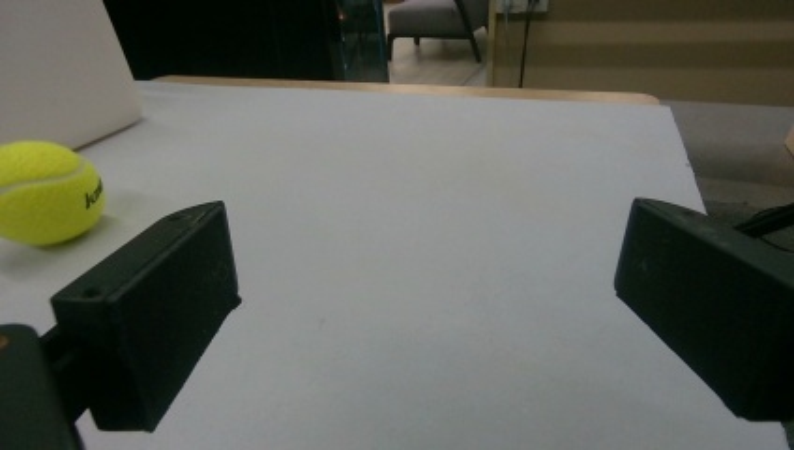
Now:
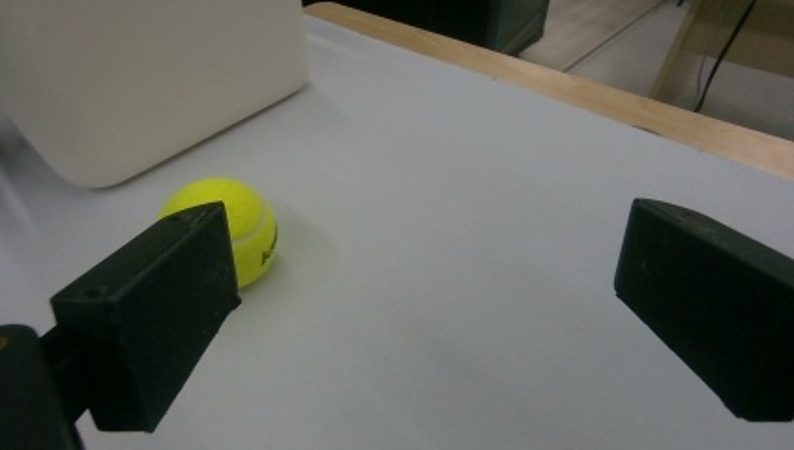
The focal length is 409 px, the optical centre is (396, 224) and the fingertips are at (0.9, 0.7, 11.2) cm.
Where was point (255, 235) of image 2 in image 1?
[74, 176]
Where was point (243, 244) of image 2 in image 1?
[60, 181]
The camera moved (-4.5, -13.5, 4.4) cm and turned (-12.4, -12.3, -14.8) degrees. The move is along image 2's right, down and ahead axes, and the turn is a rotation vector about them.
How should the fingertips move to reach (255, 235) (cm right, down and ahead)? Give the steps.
Same point in image 1: (74, 176)
Lens distortion: small
Without the rotation = (74, 176) rotated by (12.4, 12.3, 14.8) degrees = (212, 29)
Disparity in y = 29 - 235 = -206 px
Pixels from centre = 29 - 224 = -195 px
Depth = (focal length · move down - pixels from centre · move ahead) / disparity = (409 · (-13.5) - (-195) · 4.4) / (-206) = (-5521.5 - (-858)) / (-206) = -4663.5 / (-206) = 22.6 cm
Right of the camera = (x - centre x) · depth / focal length = (255 - 396) · 22.6 / 409 = -7.8 cm
Down from the camera = (y - centre y) · depth / focal length = (235 - 224) · 22.6 / 409 = 0.6 cm
Offset = (right, down, depth) - fingertips = (-7.8, 0.6, 22.6) - (0.9, 0.7, 11.2) = (-8.7, -0.1, 11.4) cm
Between the fingers? no
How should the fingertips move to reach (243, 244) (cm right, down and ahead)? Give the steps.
Same point in image 1: (60, 181)
Lens distortion: small
Without the rotation = (60, 181) rotated by (12.4, 12.3, 14.8) degrees = (201, 31)
Disparity in y = 31 - 244 = -213 px
Pixels from centre = 31 - 224 = -193 px
Depth = (focal length · move down - pixels from centre · move ahead) / disparity = (409 · (-13.5) - (-193) · 4.4) / (-213) = (-5521.5 - (-849.2)) / (-213) = -4672.3 / (-213) = 21.9 cm
Right of the camera = (x - centre x) · depth / focal length = (243 - 396) · 21.9 / 409 = -8.2 cm
Down from the camera = (y - centre y) · depth / focal length = (244 - 224) · 21.9 / 409 = 1.1 cm
Offset = (right, down, depth) - fingertips = (-8.2, 1.1, 21.9) - (0.9, 0.7, 11.2) = (-9.1, 0.4, 10.7) cm
Between the fingers? no
